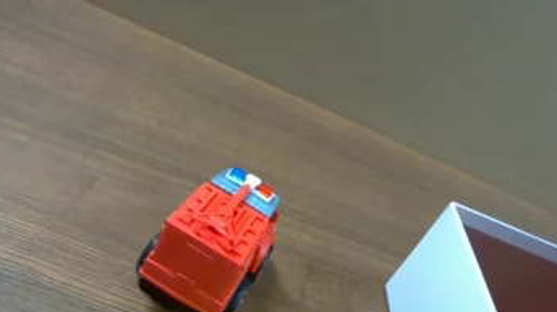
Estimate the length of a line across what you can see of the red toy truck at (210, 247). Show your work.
Actual size ≈ 8.5 cm
Endpoints: (177, 301), (255, 177)
Size in the image = √((255 − 177)² + (301 − 177)²) = 146 px
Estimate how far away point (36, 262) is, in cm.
29.1
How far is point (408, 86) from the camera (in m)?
0.613
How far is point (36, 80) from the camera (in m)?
0.425
